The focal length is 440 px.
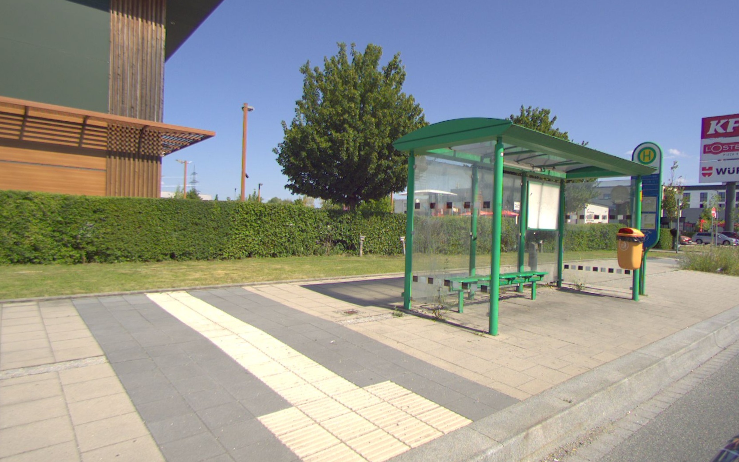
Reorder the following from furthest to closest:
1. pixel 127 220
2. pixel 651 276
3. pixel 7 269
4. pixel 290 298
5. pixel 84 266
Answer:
pixel 651 276
pixel 127 220
pixel 84 266
pixel 7 269
pixel 290 298

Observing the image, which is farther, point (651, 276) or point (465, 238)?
point (465, 238)

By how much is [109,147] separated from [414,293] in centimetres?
1265

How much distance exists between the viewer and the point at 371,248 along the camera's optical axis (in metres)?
14.0

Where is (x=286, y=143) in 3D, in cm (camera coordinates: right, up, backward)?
(-257, 263, -1379)

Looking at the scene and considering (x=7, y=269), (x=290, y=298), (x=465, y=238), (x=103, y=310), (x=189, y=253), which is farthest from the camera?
(x=465, y=238)

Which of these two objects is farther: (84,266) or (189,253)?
(189,253)

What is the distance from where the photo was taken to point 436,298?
282 inches

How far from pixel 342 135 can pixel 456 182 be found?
5.85m

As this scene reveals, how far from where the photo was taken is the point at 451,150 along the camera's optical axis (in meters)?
6.69

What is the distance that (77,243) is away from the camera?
9.31m

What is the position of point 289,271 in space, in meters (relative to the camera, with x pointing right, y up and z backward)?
(-1.69, -0.82, -9.33)

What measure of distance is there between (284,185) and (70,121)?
691cm

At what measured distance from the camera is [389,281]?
8.76 m

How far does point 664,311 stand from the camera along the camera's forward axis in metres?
6.94

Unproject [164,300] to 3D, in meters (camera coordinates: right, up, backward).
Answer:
(-2.88, -0.94, -6.27)

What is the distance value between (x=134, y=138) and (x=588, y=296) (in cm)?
1469

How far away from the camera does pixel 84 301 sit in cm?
600

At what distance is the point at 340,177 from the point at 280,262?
397 centimetres

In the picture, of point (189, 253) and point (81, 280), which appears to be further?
point (189, 253)

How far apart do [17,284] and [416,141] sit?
6303 millimetres

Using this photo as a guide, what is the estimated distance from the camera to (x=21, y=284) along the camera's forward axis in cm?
680

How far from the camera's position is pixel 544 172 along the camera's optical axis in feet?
28.0
